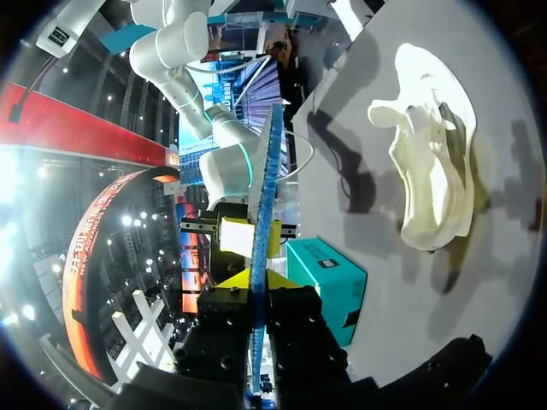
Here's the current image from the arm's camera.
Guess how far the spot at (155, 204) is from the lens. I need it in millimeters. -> 5927 millimeters
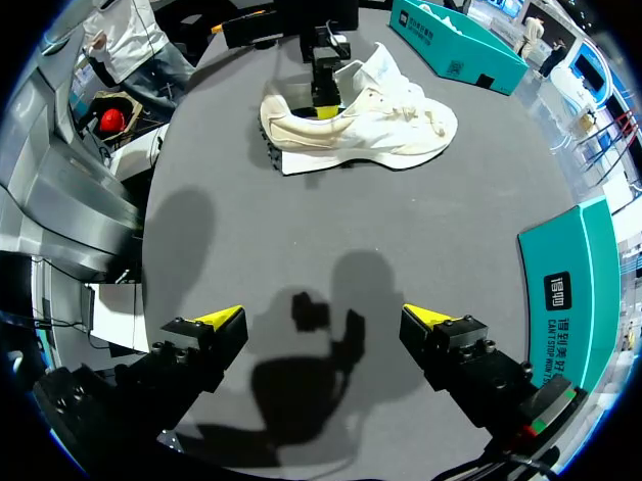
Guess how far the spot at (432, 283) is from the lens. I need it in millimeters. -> 245 millimeters
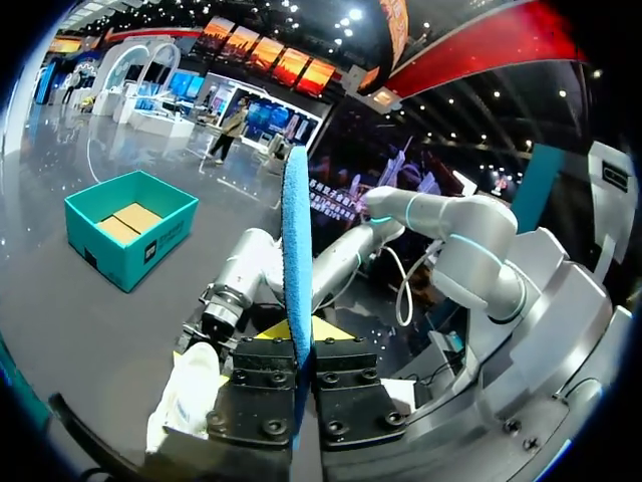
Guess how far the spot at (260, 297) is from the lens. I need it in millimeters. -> 635 millimeters
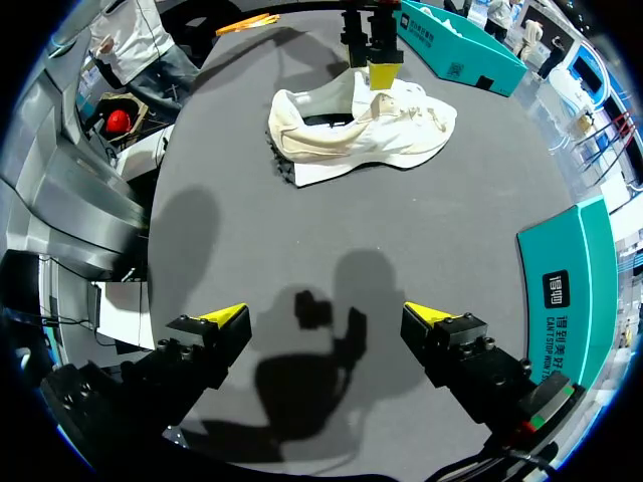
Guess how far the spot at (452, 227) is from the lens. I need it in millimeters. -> 262 millimeters
